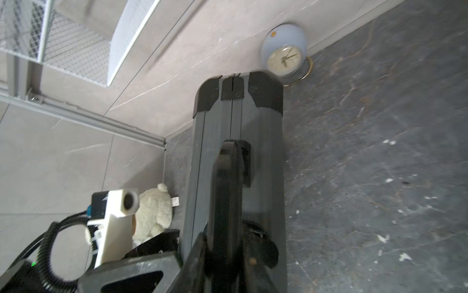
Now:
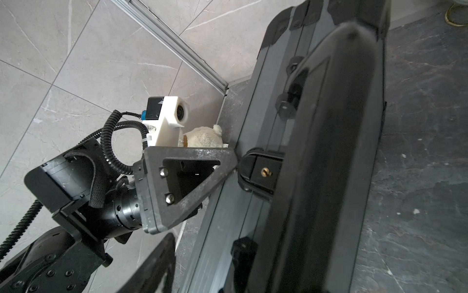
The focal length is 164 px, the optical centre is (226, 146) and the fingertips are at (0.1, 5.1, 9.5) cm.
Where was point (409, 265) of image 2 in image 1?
[304, 252]
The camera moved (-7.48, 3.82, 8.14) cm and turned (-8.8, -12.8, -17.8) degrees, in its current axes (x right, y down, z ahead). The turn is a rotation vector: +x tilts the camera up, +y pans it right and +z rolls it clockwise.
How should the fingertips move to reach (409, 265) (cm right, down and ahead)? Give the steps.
Match in image 1: (304, 252)
Lens distortion: small
With the camera's turn undone = (304, 252) rotated by (8.8, 12.8, 17.8) degrees = (308, 253)
Parallax in x = 308 - 409 = -101 px
Pixels from centre = 308 - 226 = 82 px
Depth = (focal length * move right - pixels from centre * move ahead) / parallax = (164 * (-7.48) - 82 * 8.14) / (-101) = (-1226.72 - 667.48) / (-101) = -1894.2 / (-101) = 18.8 cm
Right of the camera ≈ 21.1 cm
Down from the camera ≈ 12.6 cm
Offset = (right, down, depth) - fingertips = (21.1, 12.6, 18.8) - (0.1, 5.1, 9.5) = (21.0, 7.5, 9.3) cm
Would closing now pinch that exact spot? no
